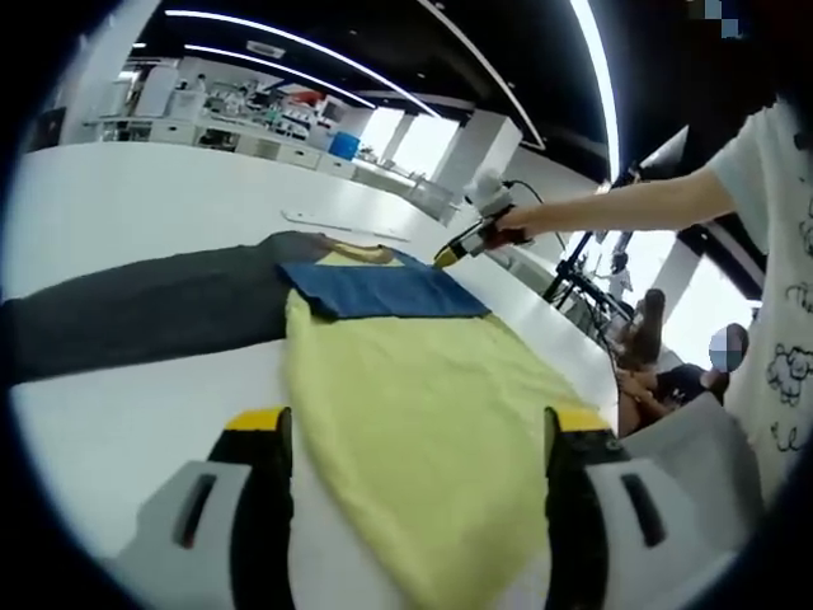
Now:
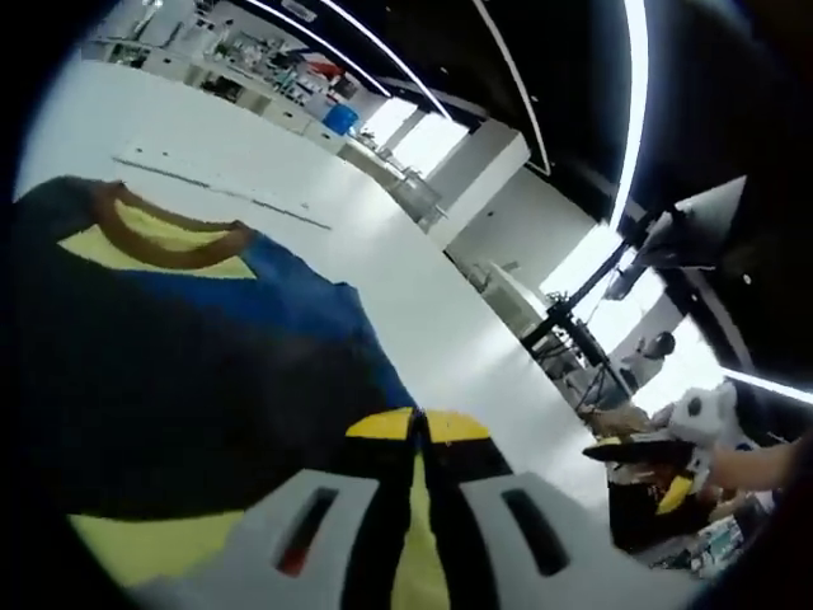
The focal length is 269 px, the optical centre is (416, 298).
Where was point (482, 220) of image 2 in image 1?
hidden
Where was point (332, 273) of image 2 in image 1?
[427, 262]
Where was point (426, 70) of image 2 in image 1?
[404, 78]
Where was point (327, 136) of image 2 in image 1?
[338, 164]
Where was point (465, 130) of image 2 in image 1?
[456, 124]
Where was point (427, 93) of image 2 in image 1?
[410, 98]
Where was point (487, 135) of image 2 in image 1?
[478, 125]
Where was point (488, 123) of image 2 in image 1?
[476, 114]
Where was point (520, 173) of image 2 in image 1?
[517, 153]
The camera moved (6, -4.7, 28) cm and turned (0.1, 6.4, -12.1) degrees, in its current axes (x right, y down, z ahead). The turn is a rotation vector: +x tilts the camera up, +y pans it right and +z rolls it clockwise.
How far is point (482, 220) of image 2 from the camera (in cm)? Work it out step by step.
In image 1: hidden, so can't triangulate
Depth by eye ~ 496.2 cm
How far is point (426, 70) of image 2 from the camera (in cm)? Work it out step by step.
In image 1: (404, 78)
Lens distortion: too large to triangulate
Depth by eye ~ 359.8 cm
